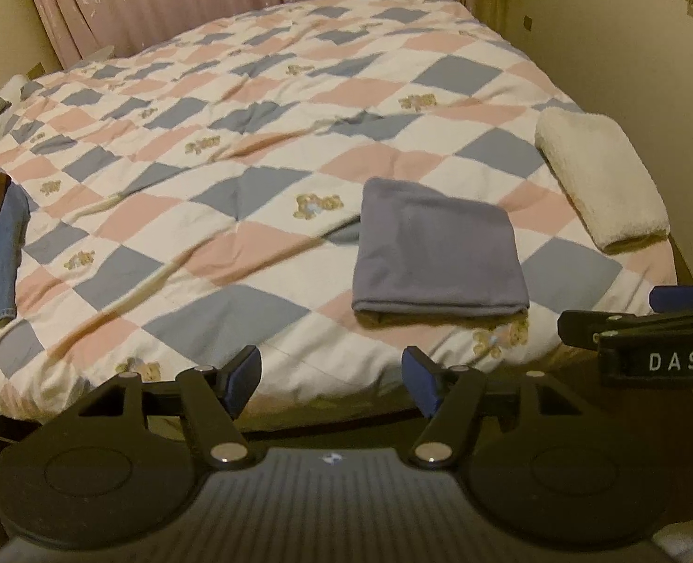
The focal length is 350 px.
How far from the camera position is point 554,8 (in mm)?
1236

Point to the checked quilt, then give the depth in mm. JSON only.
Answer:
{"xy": [227, 167], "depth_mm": 610}

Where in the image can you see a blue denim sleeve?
[10,255]

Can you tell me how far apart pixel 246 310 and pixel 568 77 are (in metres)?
2.105

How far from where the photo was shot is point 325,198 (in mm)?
527

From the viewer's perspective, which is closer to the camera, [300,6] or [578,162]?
[578,162]

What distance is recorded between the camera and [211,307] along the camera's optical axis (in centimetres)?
43.9

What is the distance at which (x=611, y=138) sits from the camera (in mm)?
487

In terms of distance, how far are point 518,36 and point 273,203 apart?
231.2 centimetres

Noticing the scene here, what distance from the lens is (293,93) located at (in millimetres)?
721

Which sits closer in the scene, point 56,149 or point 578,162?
point 578,162

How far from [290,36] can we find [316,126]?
532mm

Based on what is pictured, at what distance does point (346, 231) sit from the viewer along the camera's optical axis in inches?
19.89

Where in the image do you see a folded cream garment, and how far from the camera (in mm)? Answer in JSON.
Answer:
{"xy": [600, 175], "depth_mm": 440}

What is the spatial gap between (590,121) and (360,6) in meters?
0.987

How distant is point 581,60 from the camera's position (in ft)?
4.154

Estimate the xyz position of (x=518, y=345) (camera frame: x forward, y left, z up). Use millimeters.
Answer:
(401, -219, -82)

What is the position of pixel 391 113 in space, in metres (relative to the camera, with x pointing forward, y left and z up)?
(0.660, -0.095, 0.346)

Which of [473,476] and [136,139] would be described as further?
[136,139]

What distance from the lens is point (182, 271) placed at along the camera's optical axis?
1.597 feet

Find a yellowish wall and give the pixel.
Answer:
(619, 40)

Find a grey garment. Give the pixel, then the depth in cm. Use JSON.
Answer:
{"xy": [437, 250], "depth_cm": 42.9}
